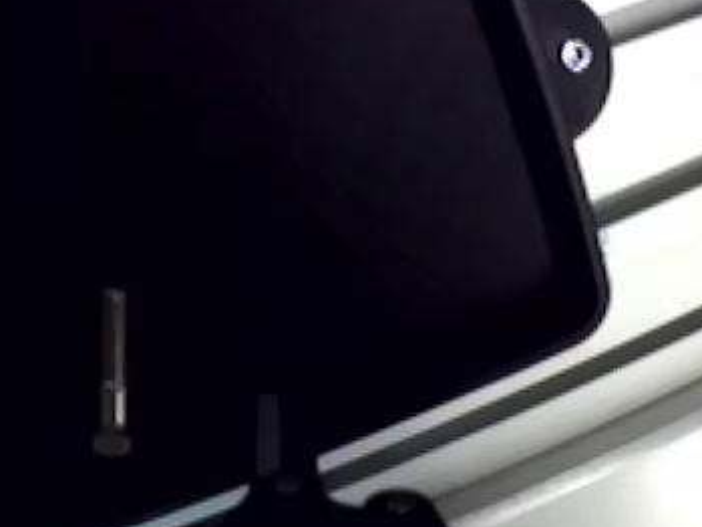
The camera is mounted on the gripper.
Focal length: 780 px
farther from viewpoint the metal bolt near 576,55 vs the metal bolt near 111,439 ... the metal bolt near 111,439
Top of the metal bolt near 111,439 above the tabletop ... 1 inch
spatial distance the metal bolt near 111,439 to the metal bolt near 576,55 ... 6 inches
